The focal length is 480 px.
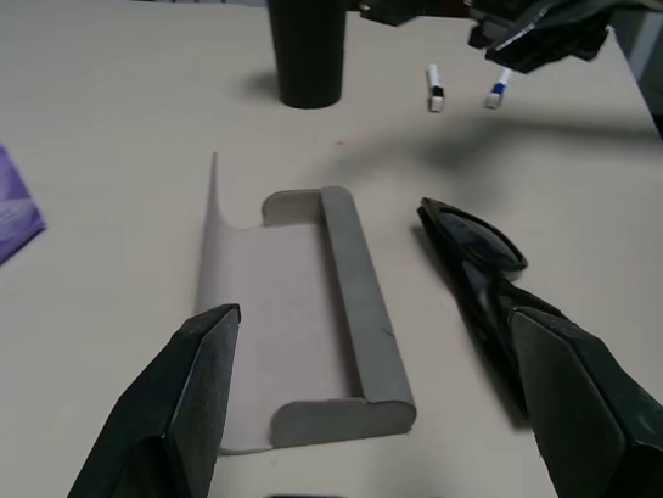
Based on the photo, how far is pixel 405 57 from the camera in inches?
21.71

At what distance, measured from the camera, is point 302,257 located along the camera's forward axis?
0.277m

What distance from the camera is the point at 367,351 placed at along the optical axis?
0.639 feet

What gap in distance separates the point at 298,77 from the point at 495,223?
22.7 centimetres

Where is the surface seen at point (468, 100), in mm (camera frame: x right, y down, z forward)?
(128, -138, 452)

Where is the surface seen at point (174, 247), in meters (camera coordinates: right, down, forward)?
(-0.096, 0.000, 0.289)

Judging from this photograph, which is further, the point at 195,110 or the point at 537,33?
the point at 195,110

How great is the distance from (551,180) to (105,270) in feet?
0.984

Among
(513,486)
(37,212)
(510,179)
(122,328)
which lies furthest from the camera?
(510,179)

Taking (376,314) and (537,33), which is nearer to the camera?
(376,314)

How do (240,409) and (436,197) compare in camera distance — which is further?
(436,197)

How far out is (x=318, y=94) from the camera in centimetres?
43.6

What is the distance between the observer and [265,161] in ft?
1.211

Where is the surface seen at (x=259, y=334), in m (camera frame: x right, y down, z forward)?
(-0.035, 0.042, 0.232)

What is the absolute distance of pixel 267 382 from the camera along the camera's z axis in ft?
0.687

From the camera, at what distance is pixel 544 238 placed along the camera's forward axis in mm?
287

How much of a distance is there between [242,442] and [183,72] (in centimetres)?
45.4

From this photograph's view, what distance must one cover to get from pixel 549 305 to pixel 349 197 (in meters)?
0.120

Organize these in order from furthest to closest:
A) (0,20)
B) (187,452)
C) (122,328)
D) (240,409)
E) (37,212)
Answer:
1. (0,20)
2. (37,212)
3. (122,328)
4. (240,409)
5. (187,452)

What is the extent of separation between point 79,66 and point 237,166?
1.077 ft

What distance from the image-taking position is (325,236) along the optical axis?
291 millimetres

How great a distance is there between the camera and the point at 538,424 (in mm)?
100

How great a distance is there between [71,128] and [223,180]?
180 millimetres
